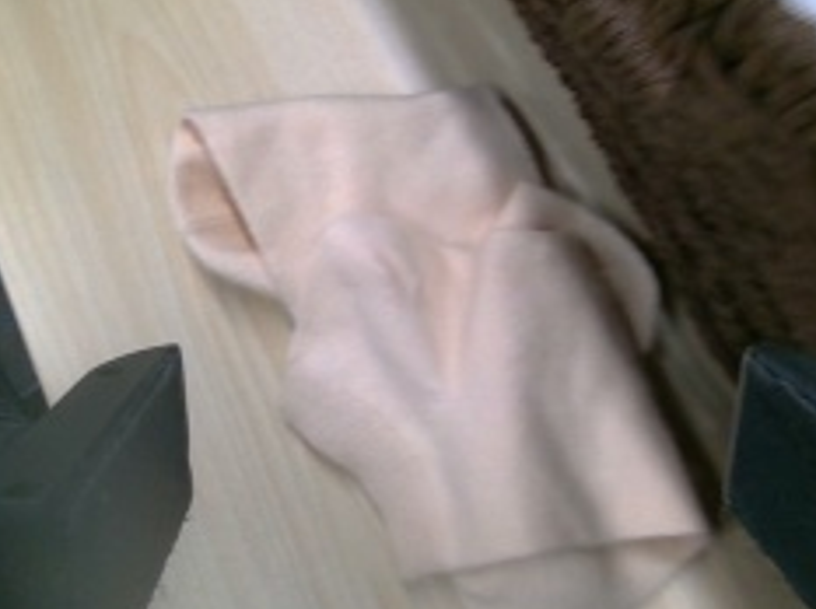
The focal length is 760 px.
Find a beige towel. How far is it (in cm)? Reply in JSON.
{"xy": [467, 295], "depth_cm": 21.4}
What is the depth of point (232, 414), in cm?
22.1
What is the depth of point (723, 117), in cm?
12.8
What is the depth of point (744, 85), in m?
0.115
